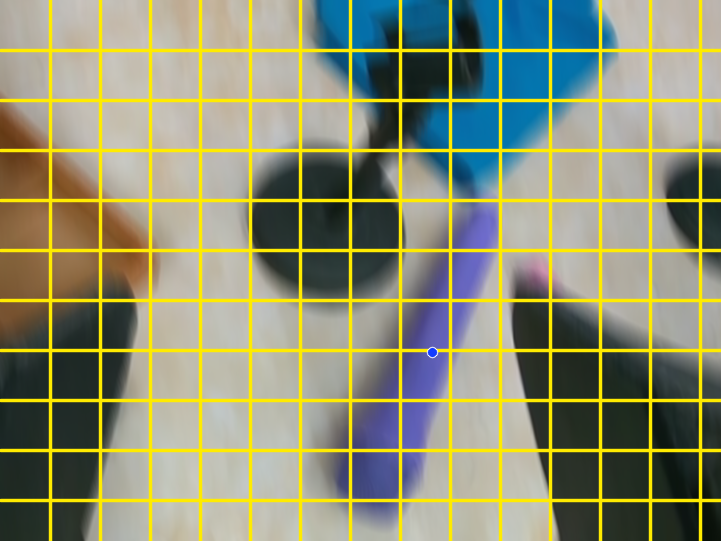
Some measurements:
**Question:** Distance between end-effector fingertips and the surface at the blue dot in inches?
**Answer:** 11.4 inches

